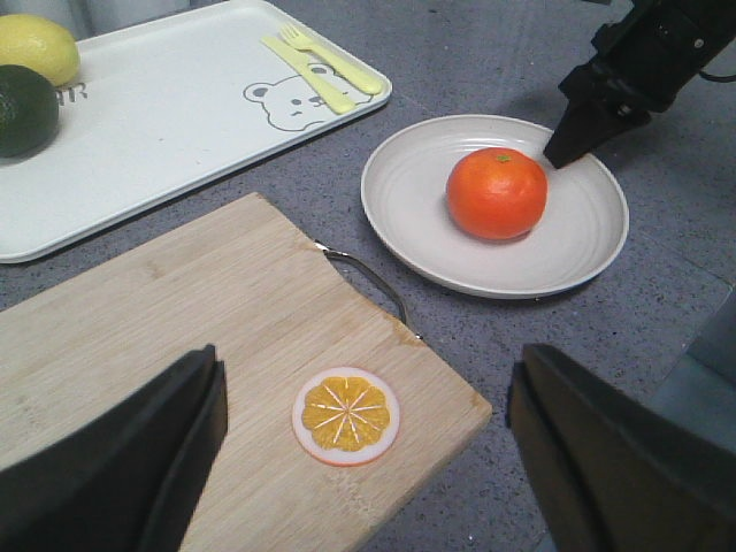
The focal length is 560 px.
What's the actual width across the orange slice at (346, 407)?
58 millimetres.
How far away from the viewer does the plate at (579, 236) sit?
433 millimetres.
distance from camera to the orange slice at (346, 407)?
311 millimetres.
I want to know how far the white tray at (179, 100) is from the camera.
539 millimetres.
